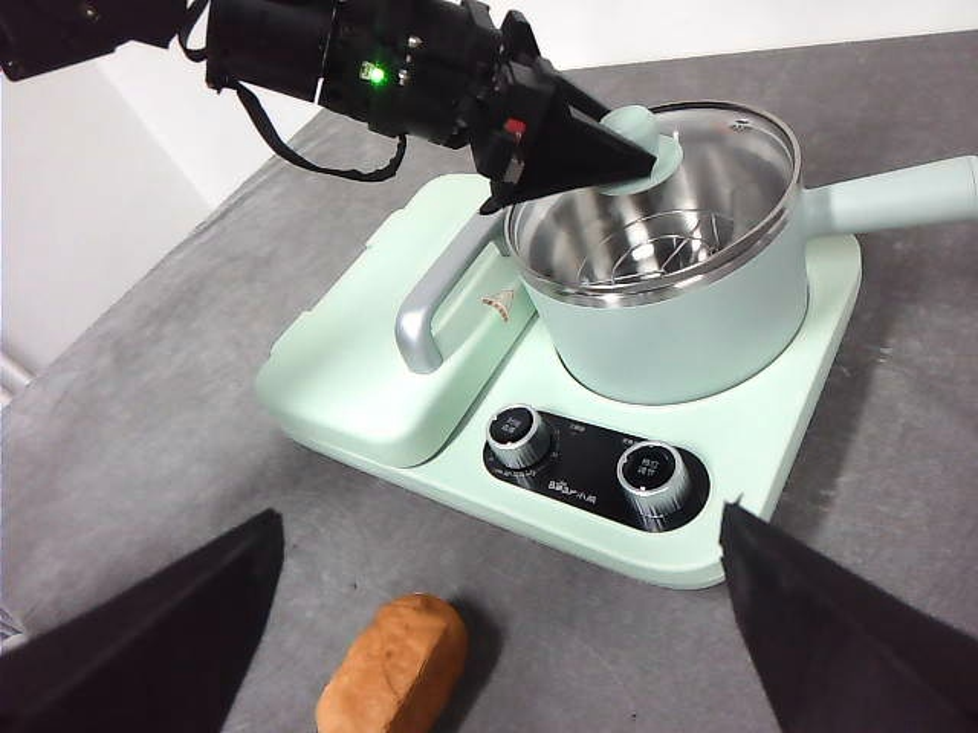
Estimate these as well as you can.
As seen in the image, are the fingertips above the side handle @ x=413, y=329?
No.
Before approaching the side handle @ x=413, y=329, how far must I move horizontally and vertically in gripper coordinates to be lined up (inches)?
Shift 2.1 inches to the left and 2.3 inches down.
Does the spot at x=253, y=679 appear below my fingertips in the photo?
Yes.
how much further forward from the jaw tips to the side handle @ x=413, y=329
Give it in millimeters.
288 millimeters along the approach axis.
